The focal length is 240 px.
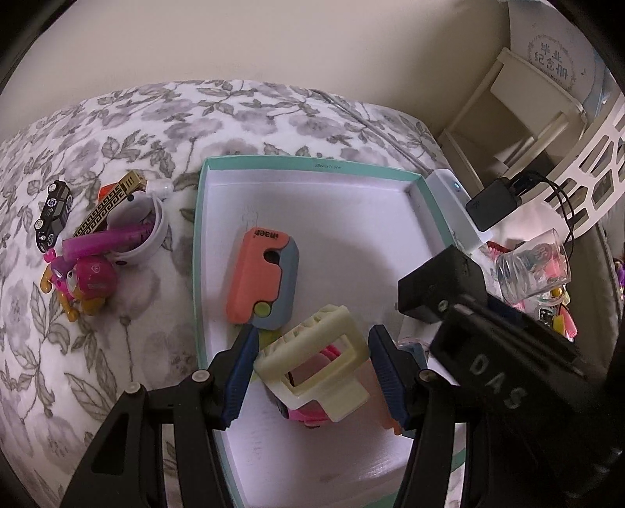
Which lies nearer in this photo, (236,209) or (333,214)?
(236,209)

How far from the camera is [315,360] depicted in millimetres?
144

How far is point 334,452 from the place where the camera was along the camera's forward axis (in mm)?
132

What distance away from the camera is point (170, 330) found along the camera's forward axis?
0.462ft

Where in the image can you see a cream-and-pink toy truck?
(316, 364)

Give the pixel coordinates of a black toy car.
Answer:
(53,215)

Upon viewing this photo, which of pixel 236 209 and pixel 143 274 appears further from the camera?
pixel 236 209

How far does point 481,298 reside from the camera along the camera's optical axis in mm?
115

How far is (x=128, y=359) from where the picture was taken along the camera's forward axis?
0.401 feet

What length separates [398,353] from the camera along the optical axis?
0.091m

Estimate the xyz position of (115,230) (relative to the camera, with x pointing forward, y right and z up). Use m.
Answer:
(0.129, -0.142, 0.028)

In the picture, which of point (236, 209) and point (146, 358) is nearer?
point (146, 358)

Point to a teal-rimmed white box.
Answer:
[203, 250]

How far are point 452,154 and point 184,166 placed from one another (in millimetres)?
497

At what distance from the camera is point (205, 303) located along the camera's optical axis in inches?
6.00

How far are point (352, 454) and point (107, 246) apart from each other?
0.227 m

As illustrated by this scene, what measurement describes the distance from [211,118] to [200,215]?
171 millimetres

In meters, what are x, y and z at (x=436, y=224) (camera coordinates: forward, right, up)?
(0.229, 0.133, 0.047)

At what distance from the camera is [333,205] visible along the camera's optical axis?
21.8 cm

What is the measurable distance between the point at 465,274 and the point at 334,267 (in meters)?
0.102

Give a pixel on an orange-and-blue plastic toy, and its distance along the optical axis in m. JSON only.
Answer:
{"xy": [262, 274], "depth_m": 0.152}
